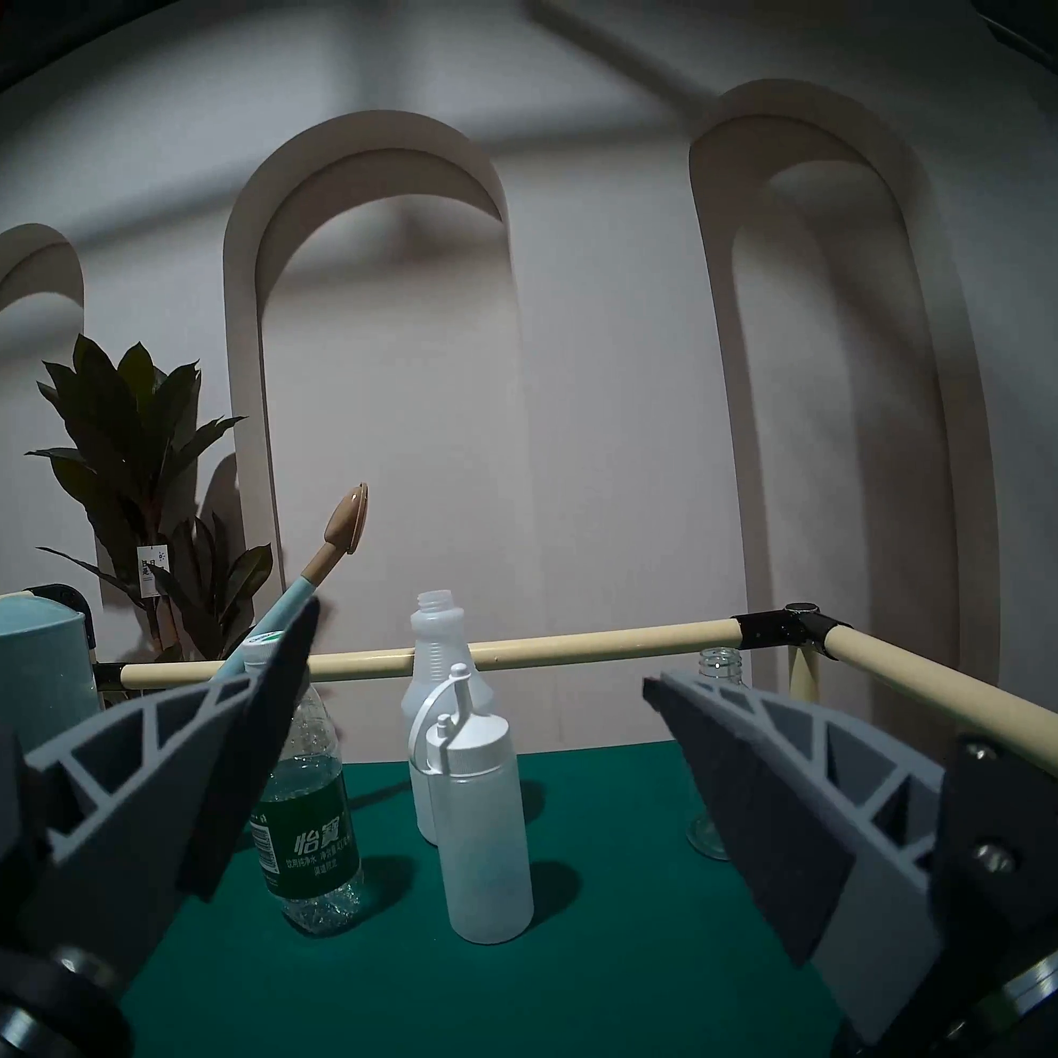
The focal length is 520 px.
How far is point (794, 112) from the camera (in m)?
1.36
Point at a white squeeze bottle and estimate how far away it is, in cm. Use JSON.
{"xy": [468, 747], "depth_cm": 27.0}
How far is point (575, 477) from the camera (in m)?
1.32
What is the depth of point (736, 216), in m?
1.45
